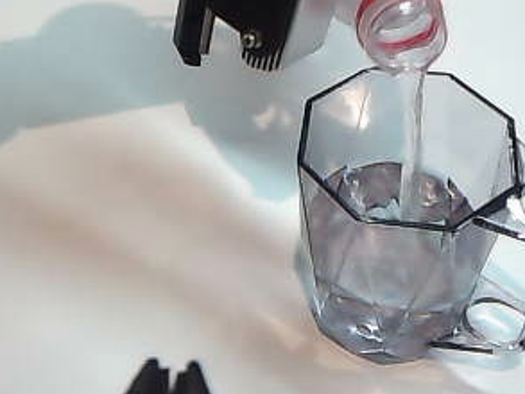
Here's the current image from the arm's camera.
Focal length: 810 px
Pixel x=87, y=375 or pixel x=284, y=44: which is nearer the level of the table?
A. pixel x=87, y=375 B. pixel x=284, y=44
A.

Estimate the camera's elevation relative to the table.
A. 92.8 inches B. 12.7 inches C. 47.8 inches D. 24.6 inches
B.

